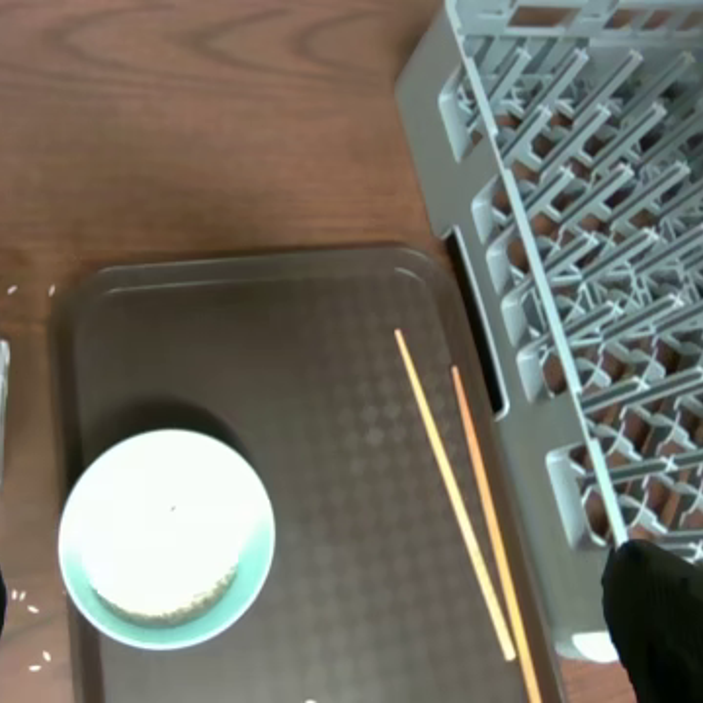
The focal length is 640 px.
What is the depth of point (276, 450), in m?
0.433
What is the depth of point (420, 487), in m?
0.445
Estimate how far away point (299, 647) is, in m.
0.396
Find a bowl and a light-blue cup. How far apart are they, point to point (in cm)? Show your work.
Bowl: at (165, 448), depth ≈ 37.9 cm
Light-blue cup: at (194, 631), depth ≈ 35.2 cm
Difference across the image ≈ 10.1 cm
Depth difference = 37.9 − 35.2 = 2.7 cm
Straight-line distance = √(difference across the image² + depth difference²) = √(10.1² + 2.7²) = 10.5 cm
